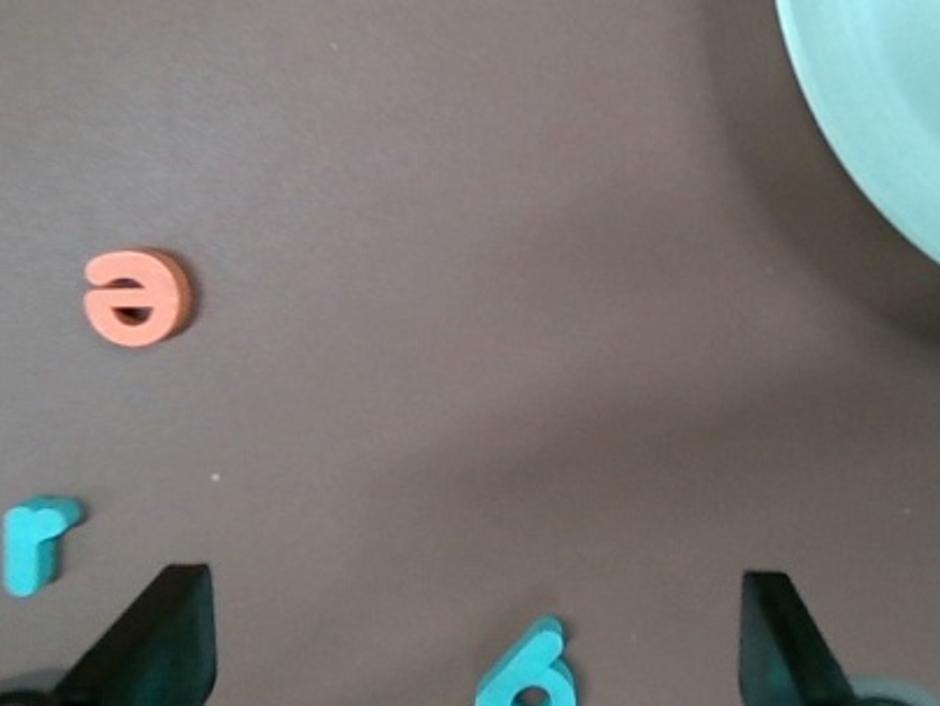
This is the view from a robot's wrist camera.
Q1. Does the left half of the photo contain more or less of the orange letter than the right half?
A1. More.

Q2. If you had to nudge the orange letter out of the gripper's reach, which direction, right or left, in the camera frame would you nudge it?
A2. Left.

